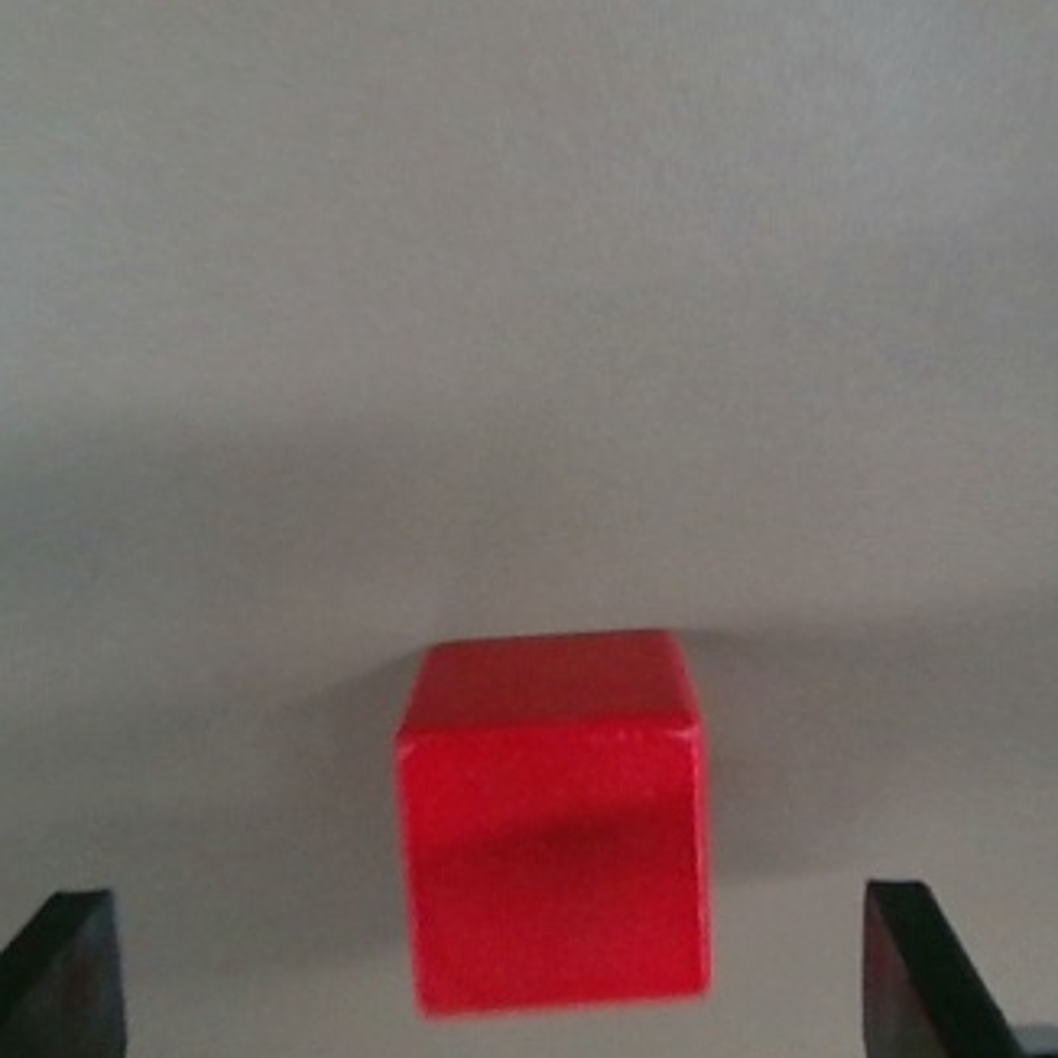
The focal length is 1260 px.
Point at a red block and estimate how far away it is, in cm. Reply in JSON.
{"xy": [553, 819], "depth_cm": 19.8}
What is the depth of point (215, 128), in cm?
22.2
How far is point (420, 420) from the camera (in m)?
0.23
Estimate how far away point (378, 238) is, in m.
0.23
